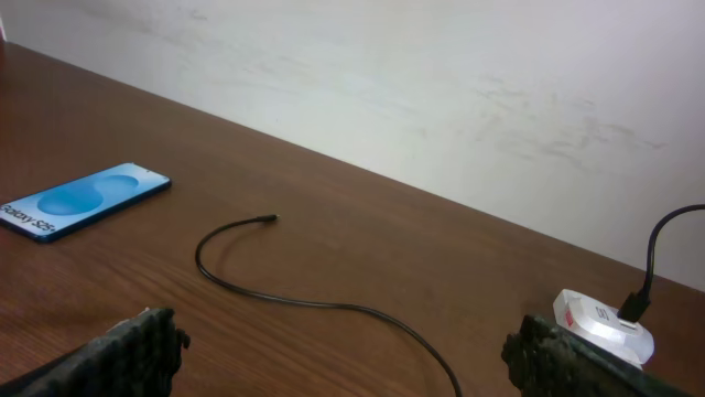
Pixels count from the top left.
Input: left shift needed to align gripper with the white adapter near <586, 315>?
Output: no
Input: Tell me the gap between the fingertips and the phone near <52, 213>.
Output: 15.5 inches
Input: What is the projected distance from the fingertips to the white adapter near <586, 315> along the approach direction?
Output: 7.2 inches
